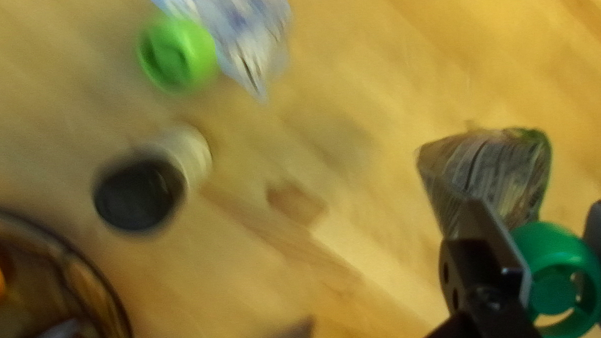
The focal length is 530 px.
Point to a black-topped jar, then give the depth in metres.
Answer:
[139, 191], 0.289 metres

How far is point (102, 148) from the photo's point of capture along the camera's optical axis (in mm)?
400

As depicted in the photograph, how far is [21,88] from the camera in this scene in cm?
39.1

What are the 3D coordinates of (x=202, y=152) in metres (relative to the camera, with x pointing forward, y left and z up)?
(0.363, 0.066, 0.011)

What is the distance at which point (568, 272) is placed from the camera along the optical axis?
0.478 feet

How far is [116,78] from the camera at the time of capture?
38.3cm

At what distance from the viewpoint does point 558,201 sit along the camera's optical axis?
1.258ft

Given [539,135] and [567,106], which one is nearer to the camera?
[539,135]

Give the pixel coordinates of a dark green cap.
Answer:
[543,243]

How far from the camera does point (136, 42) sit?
37.5cm

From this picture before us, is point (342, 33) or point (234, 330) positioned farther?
point (234, 330)

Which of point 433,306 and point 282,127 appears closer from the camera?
point 282,127

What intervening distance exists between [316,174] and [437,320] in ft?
0.52

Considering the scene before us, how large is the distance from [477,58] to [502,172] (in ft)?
0.60

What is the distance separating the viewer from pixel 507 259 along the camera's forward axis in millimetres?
120

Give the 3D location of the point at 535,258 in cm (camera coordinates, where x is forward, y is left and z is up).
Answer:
(14.3, -6.5, -2.5)

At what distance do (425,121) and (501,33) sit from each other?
0.248 feet

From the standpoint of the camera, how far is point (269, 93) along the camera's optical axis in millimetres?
376

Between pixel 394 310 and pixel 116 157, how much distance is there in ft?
0.81
